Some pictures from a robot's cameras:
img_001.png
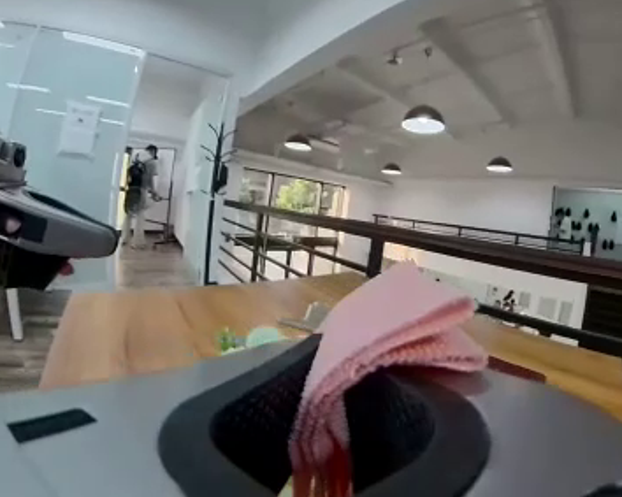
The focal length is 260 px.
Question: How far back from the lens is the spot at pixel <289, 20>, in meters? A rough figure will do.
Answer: 1.8

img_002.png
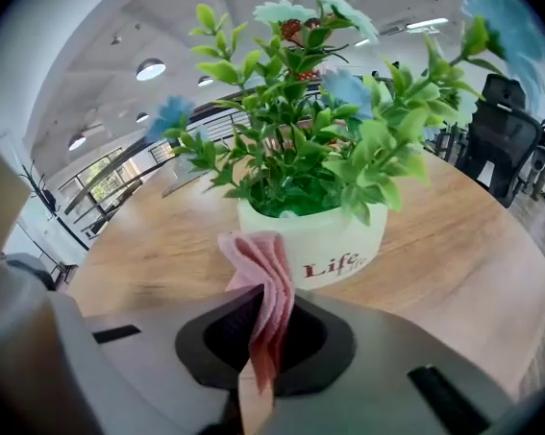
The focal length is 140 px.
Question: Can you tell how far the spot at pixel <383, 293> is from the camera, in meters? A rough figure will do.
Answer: 0.1

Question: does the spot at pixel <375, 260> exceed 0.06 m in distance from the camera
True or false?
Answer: True

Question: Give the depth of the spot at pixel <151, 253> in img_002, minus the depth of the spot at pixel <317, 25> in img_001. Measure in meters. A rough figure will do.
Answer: -1.3

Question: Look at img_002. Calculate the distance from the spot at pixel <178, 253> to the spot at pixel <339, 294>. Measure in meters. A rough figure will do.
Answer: 0.2

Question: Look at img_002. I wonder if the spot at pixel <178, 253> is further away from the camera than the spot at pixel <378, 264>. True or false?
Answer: True

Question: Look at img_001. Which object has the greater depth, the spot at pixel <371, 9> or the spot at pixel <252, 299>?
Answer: spot at pixel <371, 9>

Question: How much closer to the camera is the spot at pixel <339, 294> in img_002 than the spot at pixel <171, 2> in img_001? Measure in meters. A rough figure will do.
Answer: 1.6

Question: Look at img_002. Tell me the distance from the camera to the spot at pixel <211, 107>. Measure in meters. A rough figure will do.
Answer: 0.7

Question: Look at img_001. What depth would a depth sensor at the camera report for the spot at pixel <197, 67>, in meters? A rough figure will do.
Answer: 2.1

